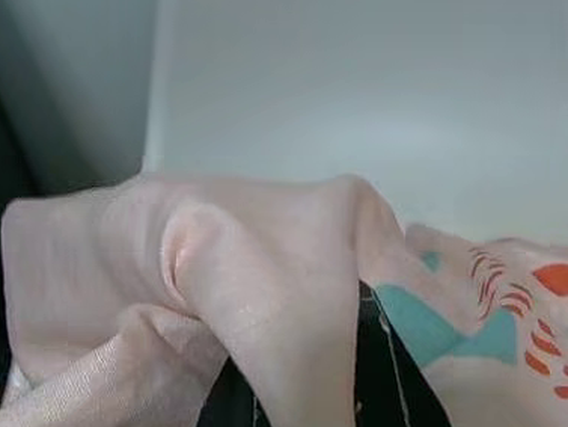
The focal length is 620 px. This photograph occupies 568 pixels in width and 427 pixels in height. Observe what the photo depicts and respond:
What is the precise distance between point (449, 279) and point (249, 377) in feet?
0.276

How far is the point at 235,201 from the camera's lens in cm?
9.8

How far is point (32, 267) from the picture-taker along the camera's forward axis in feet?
0.447

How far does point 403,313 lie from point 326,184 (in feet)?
0.089

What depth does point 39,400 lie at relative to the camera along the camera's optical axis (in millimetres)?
99

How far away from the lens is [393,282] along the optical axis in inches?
4.40

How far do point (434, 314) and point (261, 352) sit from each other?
0.052 m

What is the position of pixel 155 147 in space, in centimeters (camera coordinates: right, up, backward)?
(-12.5, 6.5, -59.9)

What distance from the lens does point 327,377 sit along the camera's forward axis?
7.2 centimetres

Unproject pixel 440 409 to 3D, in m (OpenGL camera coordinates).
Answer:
(0.019, -0.024, -0.075)

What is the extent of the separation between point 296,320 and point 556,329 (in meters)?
0.100

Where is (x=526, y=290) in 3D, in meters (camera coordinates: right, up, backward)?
(0.062, -0.020, -0.158)

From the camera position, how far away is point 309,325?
0.076 meters

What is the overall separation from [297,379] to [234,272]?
1.8cm

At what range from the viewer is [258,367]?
0.233 ft

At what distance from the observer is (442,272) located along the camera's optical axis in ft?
0.482

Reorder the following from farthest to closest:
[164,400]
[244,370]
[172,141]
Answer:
[172,141]
[164,400]
[244,370]

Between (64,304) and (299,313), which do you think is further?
(64,304)

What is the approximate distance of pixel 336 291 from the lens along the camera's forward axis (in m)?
0.083

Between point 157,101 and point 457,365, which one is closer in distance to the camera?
point 457,365

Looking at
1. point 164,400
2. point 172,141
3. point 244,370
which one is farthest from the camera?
point 172,141

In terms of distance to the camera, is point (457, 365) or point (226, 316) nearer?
point (226, 316)

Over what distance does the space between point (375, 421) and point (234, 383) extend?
0.058 ft
